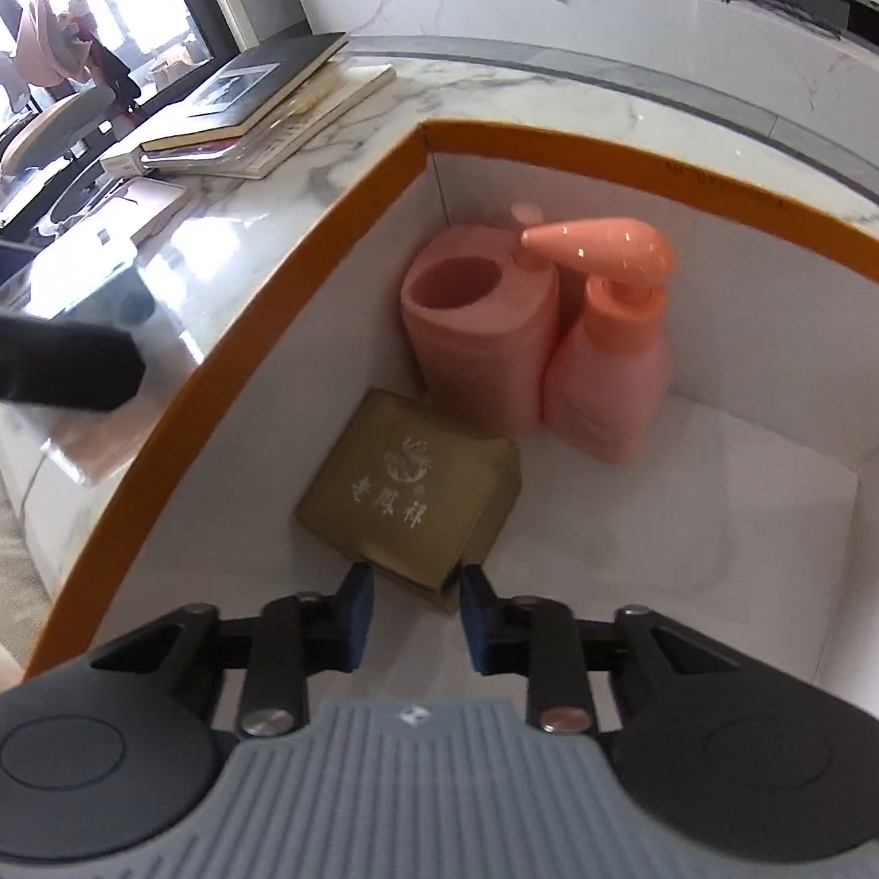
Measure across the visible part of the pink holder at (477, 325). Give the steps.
True size ≈ 5.6 cm
Edges: (400, 307), (556, 345)
Size in pixels = √((556 - 400)² + (345 - 307)²) = 161 px
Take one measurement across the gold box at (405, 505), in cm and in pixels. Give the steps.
True size ≈ 5.4 cm
Edges: (379, 567), (444, 417)
Size in pixels = √((444 - 379)² + (567 - 417)²) = 163 px
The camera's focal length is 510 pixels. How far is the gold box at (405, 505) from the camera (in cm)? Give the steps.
Depth = focal length · true size / size in pixels = 510 · 5.4 / 163 = 16.9 cm
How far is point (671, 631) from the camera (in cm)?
7.8
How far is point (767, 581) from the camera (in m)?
0.164
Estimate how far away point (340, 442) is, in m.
0.175
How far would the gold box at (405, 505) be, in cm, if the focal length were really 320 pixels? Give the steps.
Depth = focal length · true size / size in pixels = 320 · 5.4 / 163 = 10.6 cm
